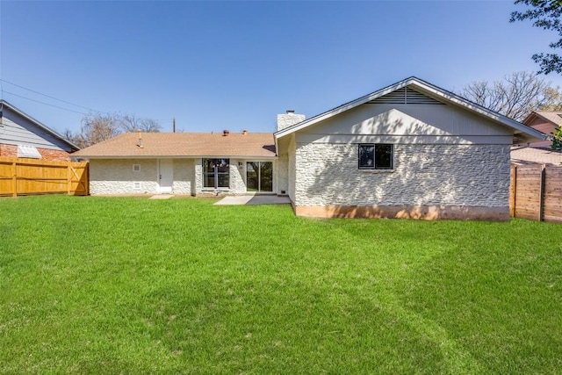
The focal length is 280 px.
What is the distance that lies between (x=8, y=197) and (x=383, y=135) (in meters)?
18.8

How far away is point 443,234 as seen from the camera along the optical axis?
26.5 feet

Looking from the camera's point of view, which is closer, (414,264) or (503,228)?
(414,264)

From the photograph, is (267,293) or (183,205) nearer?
(267,293)

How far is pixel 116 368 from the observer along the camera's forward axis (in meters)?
2.78

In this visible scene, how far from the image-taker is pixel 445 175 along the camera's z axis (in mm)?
10352

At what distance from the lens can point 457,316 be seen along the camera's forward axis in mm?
3836

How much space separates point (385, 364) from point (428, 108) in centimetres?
975

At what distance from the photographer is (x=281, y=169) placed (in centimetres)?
1742

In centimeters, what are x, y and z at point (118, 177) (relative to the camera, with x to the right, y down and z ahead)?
(-1040, -62, 1809)

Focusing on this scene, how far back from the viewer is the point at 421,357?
3008mm

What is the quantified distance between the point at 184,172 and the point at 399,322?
16564mm

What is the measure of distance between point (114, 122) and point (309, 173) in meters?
41.5

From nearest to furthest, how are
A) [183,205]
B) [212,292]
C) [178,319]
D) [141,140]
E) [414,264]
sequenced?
[178,319] → [212,292] → [414,264] → [183,205] → [141,140]

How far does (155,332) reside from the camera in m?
3.41

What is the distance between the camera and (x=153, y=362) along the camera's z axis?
2.89 metres

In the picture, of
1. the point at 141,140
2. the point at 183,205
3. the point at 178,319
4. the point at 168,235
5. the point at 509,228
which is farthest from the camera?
the point at 141,140

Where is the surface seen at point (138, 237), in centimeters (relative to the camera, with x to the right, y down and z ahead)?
(-364, 128, 718)

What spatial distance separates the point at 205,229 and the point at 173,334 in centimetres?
476

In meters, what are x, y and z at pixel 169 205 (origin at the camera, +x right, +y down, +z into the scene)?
(-4.87, 0.76, 12.27)

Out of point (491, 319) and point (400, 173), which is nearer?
point (491, 319)

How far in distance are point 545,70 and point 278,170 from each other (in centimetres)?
1242

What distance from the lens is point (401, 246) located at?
22.7 feet
